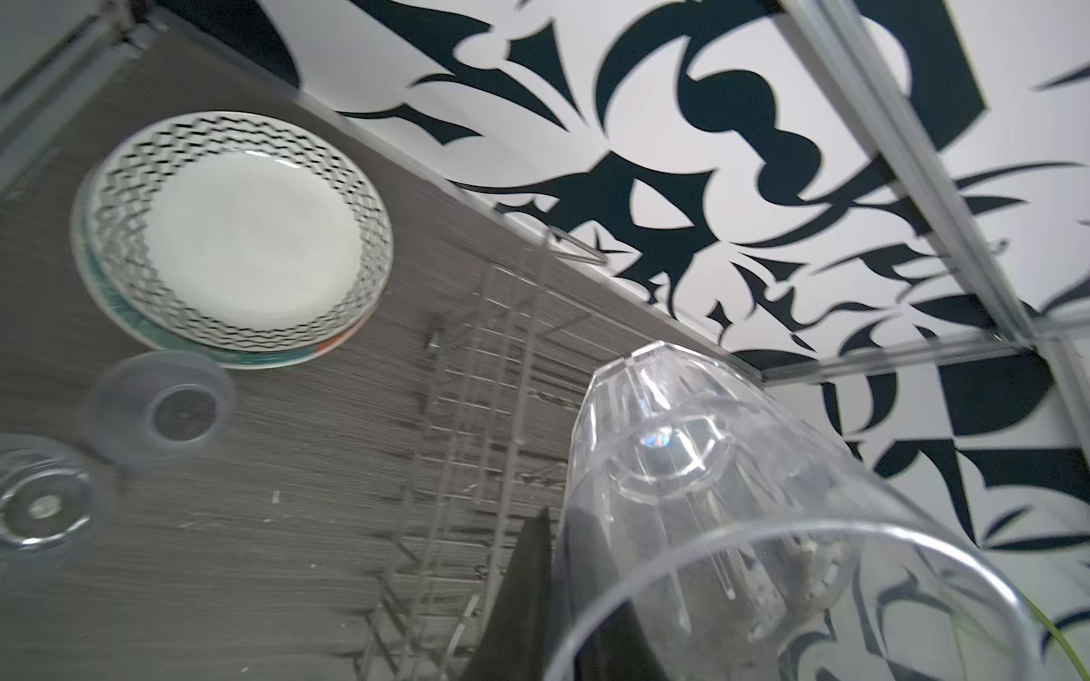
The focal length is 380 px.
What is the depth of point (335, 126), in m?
0.450
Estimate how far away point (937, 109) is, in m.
0.373
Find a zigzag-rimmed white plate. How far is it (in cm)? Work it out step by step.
Pixel: (240, 235)
Opposite edges: (240, 113), (240, 350)
Apparent size = 350 - 113 = 237 px
Physical size: about 19.8 cm
Distance from the camera = focal length * physical size / apparent size = 380 * 19.8 / 237 = 31.7 cm
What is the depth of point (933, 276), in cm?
58.7
